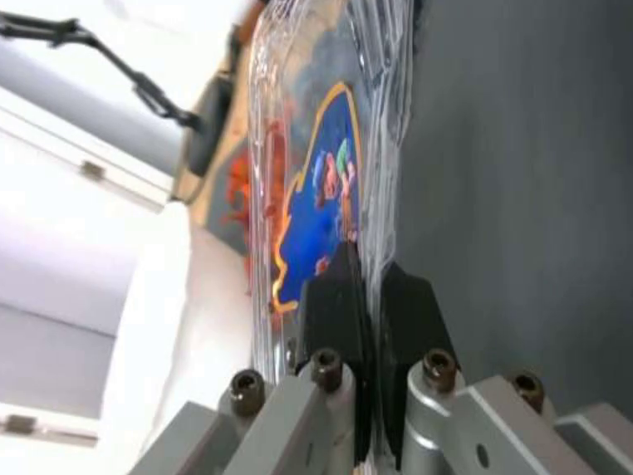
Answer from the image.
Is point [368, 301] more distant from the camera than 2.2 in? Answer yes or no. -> yes
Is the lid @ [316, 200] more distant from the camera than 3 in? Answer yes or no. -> yes
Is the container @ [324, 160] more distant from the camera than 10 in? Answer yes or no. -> no
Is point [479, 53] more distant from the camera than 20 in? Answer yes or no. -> no
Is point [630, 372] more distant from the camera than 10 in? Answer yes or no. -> no
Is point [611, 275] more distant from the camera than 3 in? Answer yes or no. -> yes
